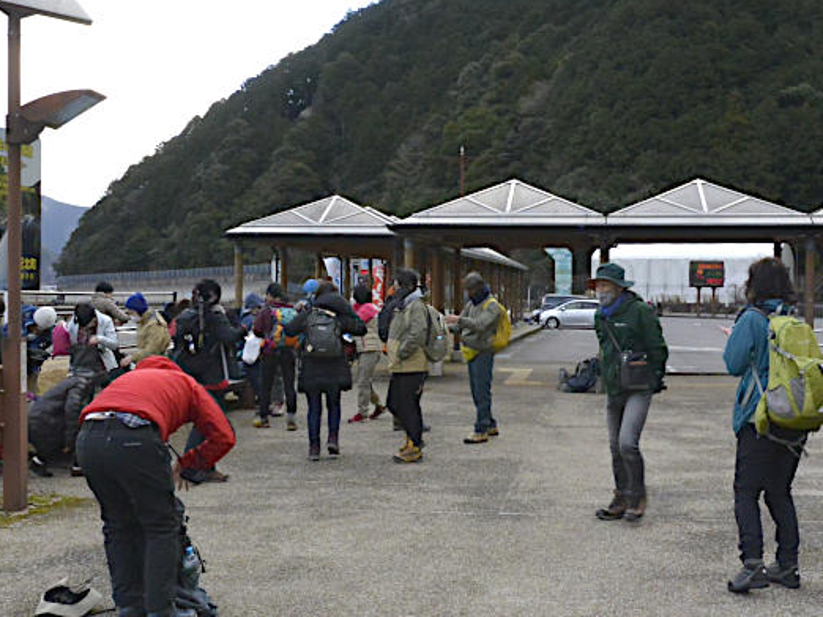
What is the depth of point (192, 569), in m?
4.219
